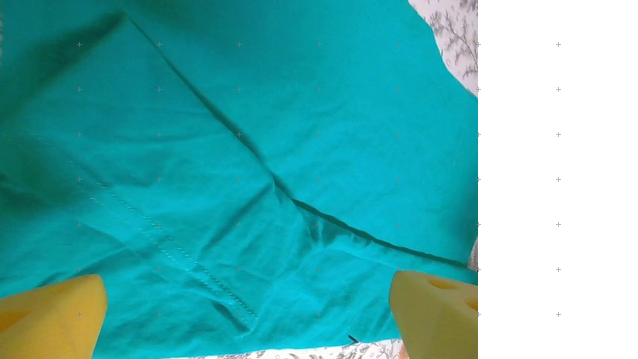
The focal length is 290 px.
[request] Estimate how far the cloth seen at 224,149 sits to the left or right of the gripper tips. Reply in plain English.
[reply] The arm's lateral step to align the jaws with the cloth seen at 224,149 is 1.2cm left.
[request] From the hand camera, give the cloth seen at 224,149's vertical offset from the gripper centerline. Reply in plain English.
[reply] The up/down offset of the cloth seen at 224,149 from the tool axis, in the end effector's frame, is 1.3cm up.
